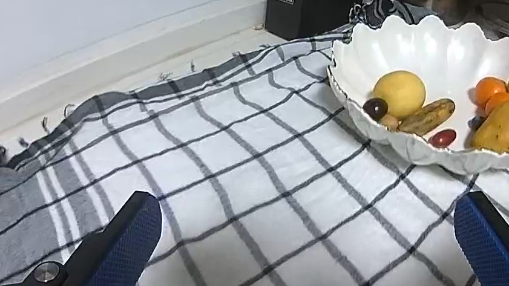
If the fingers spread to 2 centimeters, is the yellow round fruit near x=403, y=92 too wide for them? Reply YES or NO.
YES

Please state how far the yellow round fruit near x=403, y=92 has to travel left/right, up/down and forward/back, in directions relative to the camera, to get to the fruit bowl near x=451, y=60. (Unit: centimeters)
10.2 centimeters to the right, 4.6 centimeters up, 11.3 centimeters forward

